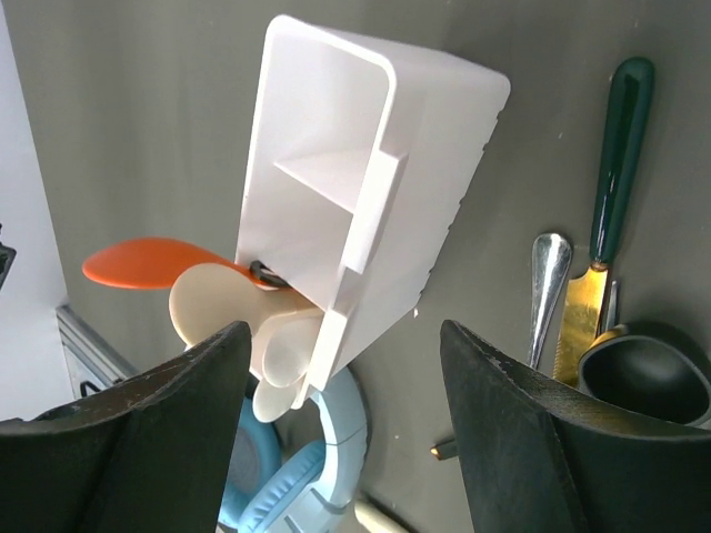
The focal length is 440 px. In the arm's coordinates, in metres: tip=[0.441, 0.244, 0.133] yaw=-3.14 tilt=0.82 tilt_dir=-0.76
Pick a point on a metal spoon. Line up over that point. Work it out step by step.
Metal spoon: at (551, 249)
Going straight down, the gripper lands at: (474, 253)
Gap right in the picture ≈ 0.039 m
Gap up in the picture ≈ 0.010 m
Picture right, in the arm's axes = (cos(yaw), sin(yaw)) = (cos(-3.14), sin(-3.14)) = (-1.000, -0.002)
Picture up, in the arm's axes = (-sin(yaw), cos(yaw)) = (0.002, -1.000)
Move = gap right · picture right + gap up · picture up = 0.039 · (-1.000, -0.002) + 0.010 · (0.002, -1.000) = (-0.039, -0.010) m
Goal = tip + move = (0.441, 0.244) + (-0.039, -0.010) = (0.402, 0.234) m
Distance to move = √((-0.039)² + (-0.010)²) = 0.040 m
Already lined up (within 0.02 m)? 0.040 ≥ 0.02, so no
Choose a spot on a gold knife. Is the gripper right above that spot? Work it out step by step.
Gold knife: at (633, 80)
Going straight down, the gripper lands at: (474, 253)
Gap right in the picture ≈ 0.060 m
Gap up in the picture ≈ 0.083 m
Picture right, in the arm's axes = (cos(yaw), sin(yaw)) = (cos(-3.14), sin(-3.14)) = (-1.000, -0.002)
Picture up, in the arm's axes = (-sin(yaw), cos(yaw)) = (0.002, -1.000)
Move = gap right · picture right + gap up · picture up = 0.060 · (-1.000, -0.002) + 0.083 · (0.002, -1.000) = (-0.060, -0.083) m
Goal = tip + move = (0.441, 0.244) + (-0.060, -0.083) = (0.381, 0.161) m
Distance to move = √((-0.060)² + (-0.083)²) = 0.102 m
Lined up (within 0.02 m)? 0.102 ≥ 0.02, so no
